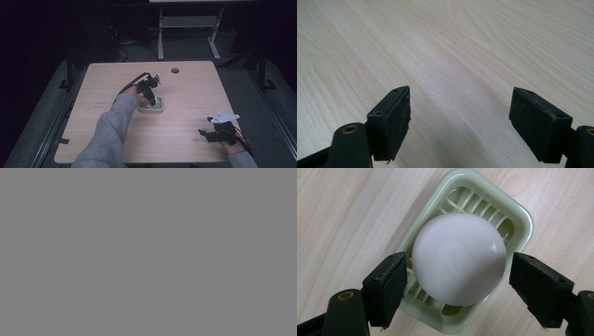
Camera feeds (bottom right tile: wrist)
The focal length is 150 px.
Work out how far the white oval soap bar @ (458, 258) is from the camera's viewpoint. around 9.8 cm
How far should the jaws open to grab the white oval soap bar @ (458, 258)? around 6.1 cm
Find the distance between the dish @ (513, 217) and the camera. around 12.5 cm
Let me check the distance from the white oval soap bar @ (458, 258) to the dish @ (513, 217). around 6.4 cm
